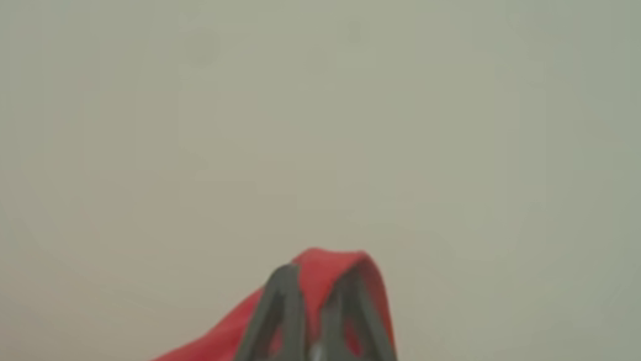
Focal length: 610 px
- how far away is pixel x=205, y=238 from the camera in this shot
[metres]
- About 0.251 metres.
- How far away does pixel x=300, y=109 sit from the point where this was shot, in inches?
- About 9.4 inches.
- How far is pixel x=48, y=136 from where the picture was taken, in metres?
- That's 0.259 metres.
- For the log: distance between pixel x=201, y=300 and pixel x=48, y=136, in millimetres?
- Just about 93 millimetres.
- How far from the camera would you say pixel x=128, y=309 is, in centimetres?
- Somewhere near 26.0 centimetres.
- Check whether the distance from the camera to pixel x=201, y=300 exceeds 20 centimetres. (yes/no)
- Yes.
